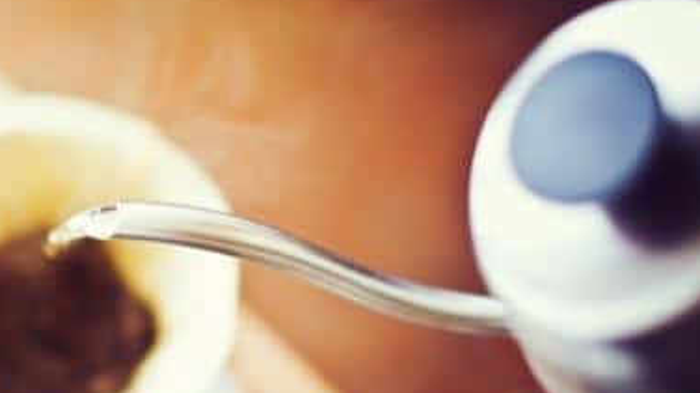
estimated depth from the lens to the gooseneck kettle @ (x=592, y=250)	440 mm
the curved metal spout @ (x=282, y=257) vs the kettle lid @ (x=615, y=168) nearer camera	the kettle lid
